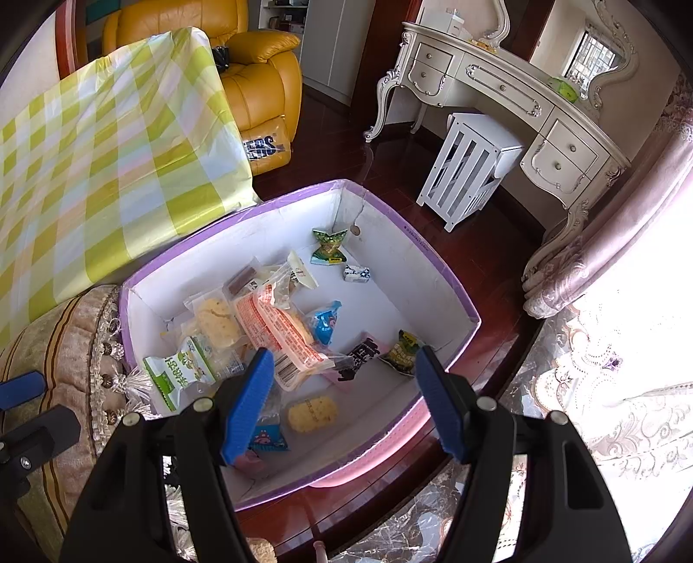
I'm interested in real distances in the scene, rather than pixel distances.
1. What is the direct line distance between the spot at <458, 186> and the spot at <179, 150>?
About 101.9 centimeters.
2. Is the spot at <530, 197> more distant from the camera than 200 centimeters?
no
3. Next, the distance between the spot at <489, 273> and the spot at <287, 399>.
Close to 107.8 centimeters.
4. I want to know how far the spot at <179, 150> is from the camera.
The spot at <179, 150> sits about 26.9 centimeters away.
5. Q: distance between the spot at <229, 213> and the spot at <370, 464>?
That's roughly 32.7 centimeters.
6. Depth to the spot at <489, 273>, please.
It's about 107.5 centimeters away.
